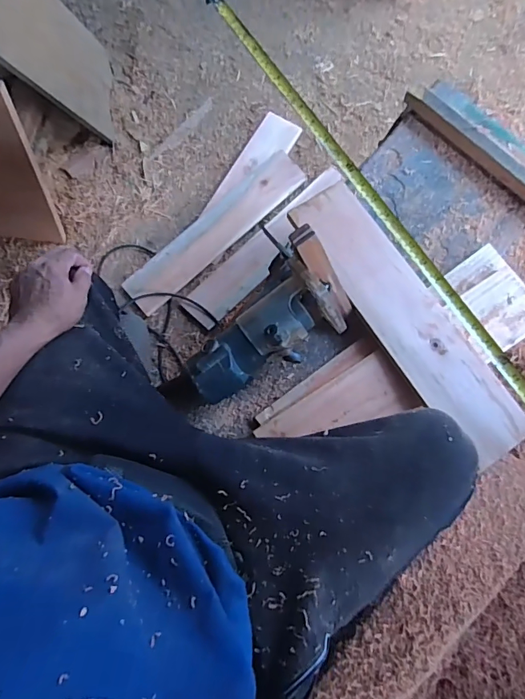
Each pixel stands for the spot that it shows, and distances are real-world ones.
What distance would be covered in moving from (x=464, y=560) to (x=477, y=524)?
63 mm

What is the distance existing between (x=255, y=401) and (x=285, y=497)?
0.584 ft

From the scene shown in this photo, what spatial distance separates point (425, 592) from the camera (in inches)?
29.37

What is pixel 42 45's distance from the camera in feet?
3.17

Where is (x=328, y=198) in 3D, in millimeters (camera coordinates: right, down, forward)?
(100, -230, 677)

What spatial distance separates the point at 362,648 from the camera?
735 millimetres

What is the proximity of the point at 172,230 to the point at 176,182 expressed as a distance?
0.467 ft

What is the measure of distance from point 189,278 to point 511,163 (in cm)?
73.0

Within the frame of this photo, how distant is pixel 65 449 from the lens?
490 mm

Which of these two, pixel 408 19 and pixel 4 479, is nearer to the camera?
pixel 4 479

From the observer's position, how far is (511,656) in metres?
0.74

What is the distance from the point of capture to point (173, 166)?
3.926 ft

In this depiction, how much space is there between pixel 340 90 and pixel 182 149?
479mm

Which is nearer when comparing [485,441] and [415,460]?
[415,460]

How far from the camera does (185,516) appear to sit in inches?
16.58

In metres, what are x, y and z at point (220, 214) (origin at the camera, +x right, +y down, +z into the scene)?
(-0.109, -0.351, 1.159)

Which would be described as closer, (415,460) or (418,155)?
(415,460)

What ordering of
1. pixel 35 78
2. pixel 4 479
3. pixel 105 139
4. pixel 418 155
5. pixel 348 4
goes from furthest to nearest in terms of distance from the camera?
pixel 348 4, pixel 105 139, pixel 35 78, pixel 418 155, pixel 4 479

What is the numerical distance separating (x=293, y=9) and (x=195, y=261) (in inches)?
31.99

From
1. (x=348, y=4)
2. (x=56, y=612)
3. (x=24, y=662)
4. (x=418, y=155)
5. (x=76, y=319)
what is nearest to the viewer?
(x=24, y=662)

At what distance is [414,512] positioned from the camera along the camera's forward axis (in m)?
0.46

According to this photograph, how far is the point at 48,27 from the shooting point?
38.77 inches

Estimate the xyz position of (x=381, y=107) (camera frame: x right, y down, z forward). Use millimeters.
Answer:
(335, -681, 1254)
